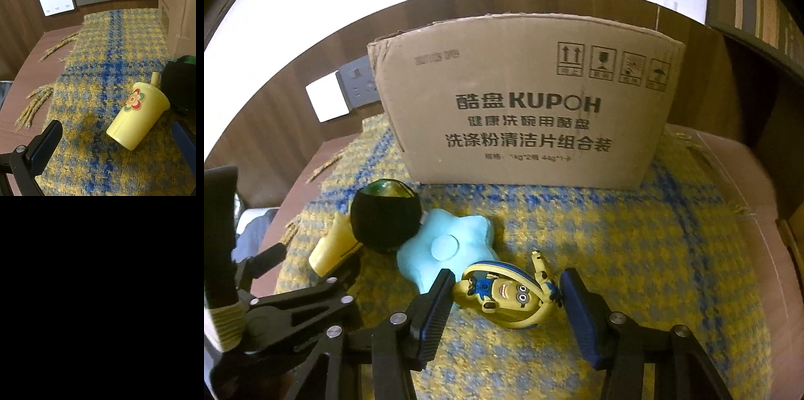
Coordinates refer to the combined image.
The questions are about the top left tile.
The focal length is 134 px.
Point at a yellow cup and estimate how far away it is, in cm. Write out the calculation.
Location: (138, 115)
Edge pixels: (114, 139), (158, 88)
Span in pixels = √((158 - 114)² + (139 - 88)²) = 67 px
True span ≈ 5.7 cm
Depth = focal length · true span / span in pixels = 134 · 5.7 / 67 = 11.4 cm
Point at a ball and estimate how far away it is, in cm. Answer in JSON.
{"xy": [189, 85], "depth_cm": 10.1}
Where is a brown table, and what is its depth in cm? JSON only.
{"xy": [32, 70], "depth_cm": 22.8}
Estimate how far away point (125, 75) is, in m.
0.174
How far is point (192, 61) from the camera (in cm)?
10.7
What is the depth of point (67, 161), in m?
0.114
